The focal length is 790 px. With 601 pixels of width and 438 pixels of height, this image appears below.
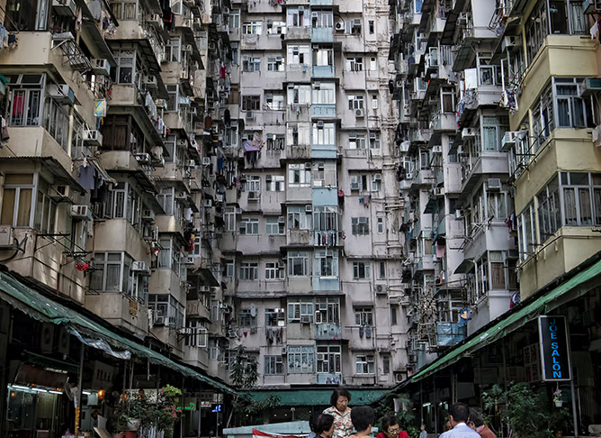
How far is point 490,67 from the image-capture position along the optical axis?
27.1 metres

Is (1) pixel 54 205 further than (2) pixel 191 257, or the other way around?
(2) pixel 191 257

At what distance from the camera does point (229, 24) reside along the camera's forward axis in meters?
55.1

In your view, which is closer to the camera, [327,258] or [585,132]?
[585,132]

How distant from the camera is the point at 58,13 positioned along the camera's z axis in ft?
71.8

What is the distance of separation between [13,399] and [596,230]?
1486 centimetres

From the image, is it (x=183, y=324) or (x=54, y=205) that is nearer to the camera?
(x=54, y=205)

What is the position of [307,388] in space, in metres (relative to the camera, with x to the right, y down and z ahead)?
(0.42, 10.40, 48.29)

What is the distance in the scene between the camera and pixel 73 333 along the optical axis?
15.6 meters

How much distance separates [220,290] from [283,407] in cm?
852

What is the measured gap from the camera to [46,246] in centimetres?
2046

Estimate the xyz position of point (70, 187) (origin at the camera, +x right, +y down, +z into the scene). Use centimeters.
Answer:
(-649, -88, 2235)

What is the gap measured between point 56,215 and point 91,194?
354cm

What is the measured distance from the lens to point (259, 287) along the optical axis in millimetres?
51402

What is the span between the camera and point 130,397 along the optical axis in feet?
73.4

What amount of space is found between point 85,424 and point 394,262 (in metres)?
31.0

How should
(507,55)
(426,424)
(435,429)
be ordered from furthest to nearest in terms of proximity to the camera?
(426,424)
(435,429)
(507,55)

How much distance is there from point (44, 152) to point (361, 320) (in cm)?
3431

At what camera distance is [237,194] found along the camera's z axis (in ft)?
170

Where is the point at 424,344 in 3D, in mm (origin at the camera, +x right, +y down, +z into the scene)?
(6055, 6144, 38475)

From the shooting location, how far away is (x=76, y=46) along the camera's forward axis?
2178 cm

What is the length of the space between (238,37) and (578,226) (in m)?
40.1

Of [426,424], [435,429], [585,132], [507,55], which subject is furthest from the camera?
[426,424]
